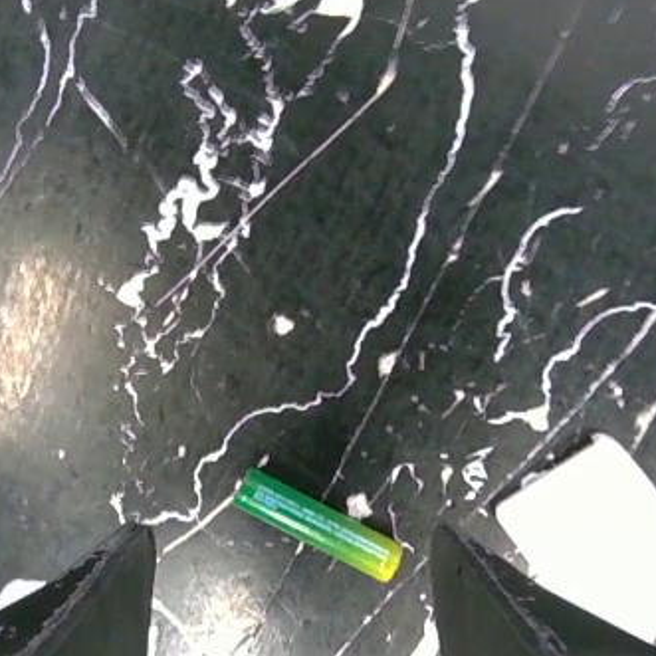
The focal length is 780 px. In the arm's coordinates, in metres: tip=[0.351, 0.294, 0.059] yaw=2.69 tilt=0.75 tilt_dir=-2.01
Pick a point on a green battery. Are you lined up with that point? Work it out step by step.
Green battery: pixel (264, 496)
Going straight down, the gripper lands at: (300, 506)
Error right in the picture ≈ -0.008 m
Error up in the picture ≈ 0.003 m
Picture right, in the arm's axes = (cos(yaw), sin(yaw)) = (cos(2.69), sin(2.69)) = (-0.900, 0.436)
Picture up, in the arm's axes = (-sin(yaw), cos(yaw)) = (-0.436, -0.900)
Move = error right × picture right + error up × picture up = -0.008 × (-0.900, 0.436) + 0.003 × (-0.436, -0.900) = (0.006, -0.006) m
Target = tip + move = (0.351, 0.294) + (0.006, -0.006) = (0.357, 0.288) m
Length of the move = √(0.006² + (-0.006)²) = 0.008 m
Lined up (within 0.02 m)? 0.008 < 0.02, so yes
